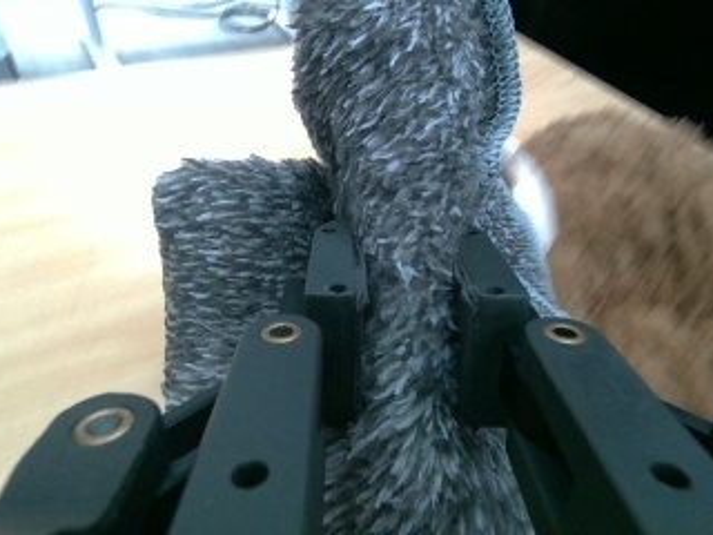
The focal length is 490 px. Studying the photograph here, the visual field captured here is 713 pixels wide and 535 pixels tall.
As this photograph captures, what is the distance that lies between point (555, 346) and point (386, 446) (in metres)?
0.03

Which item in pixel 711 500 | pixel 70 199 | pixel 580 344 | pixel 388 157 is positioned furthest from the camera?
pixel 70 199

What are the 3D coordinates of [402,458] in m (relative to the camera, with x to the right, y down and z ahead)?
(0.008, 0.033, 0.083)

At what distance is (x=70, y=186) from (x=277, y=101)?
0.18 metres

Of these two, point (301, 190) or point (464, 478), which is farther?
point (301, 190)

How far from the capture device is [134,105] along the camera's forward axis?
0.38 metres

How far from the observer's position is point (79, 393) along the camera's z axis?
21.7 cm

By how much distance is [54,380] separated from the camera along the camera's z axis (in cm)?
22.0

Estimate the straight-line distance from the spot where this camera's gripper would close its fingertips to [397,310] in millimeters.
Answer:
23

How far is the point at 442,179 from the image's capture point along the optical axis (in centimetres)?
9.5

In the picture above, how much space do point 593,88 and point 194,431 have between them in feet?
1.92

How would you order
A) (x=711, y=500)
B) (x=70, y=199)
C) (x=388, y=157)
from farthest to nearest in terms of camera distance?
(x=70, y=199) → (x=388, y=157) → (x=711, y=500)

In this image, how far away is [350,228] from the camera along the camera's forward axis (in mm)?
102

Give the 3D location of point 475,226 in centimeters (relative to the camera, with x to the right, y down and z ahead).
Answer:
(2.6, -0.9, 10.6)

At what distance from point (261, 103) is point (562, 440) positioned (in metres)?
0.40

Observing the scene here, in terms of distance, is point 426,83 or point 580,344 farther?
point 426,83

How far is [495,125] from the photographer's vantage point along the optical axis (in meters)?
0.11

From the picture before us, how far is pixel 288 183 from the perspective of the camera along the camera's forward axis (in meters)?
0.12

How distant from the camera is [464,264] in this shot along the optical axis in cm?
9.1

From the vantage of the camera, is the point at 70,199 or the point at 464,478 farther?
the point at 70,199

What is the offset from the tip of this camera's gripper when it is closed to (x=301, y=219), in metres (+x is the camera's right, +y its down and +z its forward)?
(-0.026, -0.014, 0.012)

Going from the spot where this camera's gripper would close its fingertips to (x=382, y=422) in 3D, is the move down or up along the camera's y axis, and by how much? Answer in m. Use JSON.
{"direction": "down", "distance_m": 0.025}

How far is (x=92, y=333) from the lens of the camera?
0.24 meters

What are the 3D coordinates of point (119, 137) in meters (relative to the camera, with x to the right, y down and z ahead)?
(-0.169, -0.093, 0.347)

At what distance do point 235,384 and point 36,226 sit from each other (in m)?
0.28

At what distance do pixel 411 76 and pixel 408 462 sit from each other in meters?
0.07

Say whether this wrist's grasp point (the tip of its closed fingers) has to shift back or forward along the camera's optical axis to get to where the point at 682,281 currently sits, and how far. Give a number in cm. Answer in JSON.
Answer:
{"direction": "forward", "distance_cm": 10.1}
